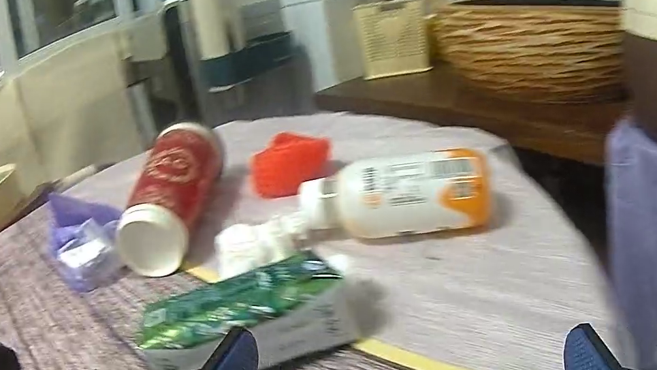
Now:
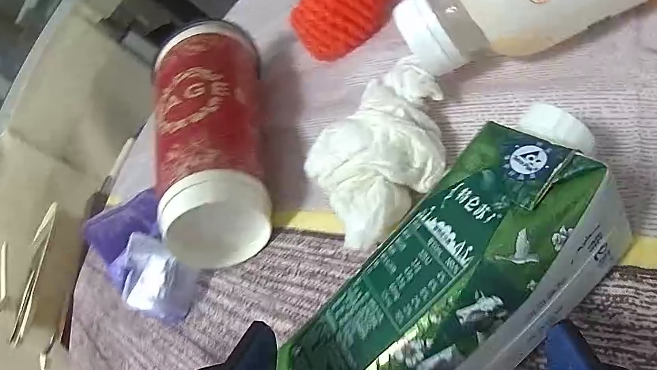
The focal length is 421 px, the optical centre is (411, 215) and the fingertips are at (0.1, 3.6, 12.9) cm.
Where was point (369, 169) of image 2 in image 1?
[248, 252]
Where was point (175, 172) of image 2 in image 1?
[146, 198]
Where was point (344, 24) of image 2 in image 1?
[283, 179]
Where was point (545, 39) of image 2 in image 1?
[370, 231]
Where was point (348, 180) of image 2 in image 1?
[235, 252]
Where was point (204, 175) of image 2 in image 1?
[163, 210]
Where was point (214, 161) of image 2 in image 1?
[172, 207]
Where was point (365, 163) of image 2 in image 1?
[248, 248]
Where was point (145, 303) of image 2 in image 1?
[73, 263]
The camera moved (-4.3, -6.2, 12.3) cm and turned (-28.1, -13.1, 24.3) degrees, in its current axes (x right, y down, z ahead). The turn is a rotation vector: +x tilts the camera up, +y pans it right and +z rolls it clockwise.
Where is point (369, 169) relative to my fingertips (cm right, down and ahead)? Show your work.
Match in image 1: (248, 252)
Lens distortion: too large to triangulate
Depth by eye ≈ 16.5 cm
Right of the camera = (x − centre x) × depth / focal length = (369 − 411) × 16.5 / 421 = -1.6 cm
Down from the camera = (y − centre y) × depth / focal length = (169 − 215) × 16.5 / 421 = -1.8 cm
Offset = (right, down, depth) − fingertips = (-1.6, -1.8, 16.5) − (0.1, 3.6, 12.9) = (-1.7, -5.4, 3.6) cm
Would the fingertips close on that exact spot? no
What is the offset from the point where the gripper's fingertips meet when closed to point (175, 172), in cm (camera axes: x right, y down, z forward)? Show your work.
Match in image 1: (146, 198)
Lens distortion: too large to triangulate
Depth by eye ≈ 19.2 cm
Right of the camera ≈ -12.2 cm
Down from the camera ≈ -2.2 cm
Offset = (right, down, depth) − fingertips = (-12.2, -2.2, 19.2) − (0.1, 3.6, 12.9) = (-12.3, -5.8, 6.3) cm
Would the fingertips close on that exact spot? no
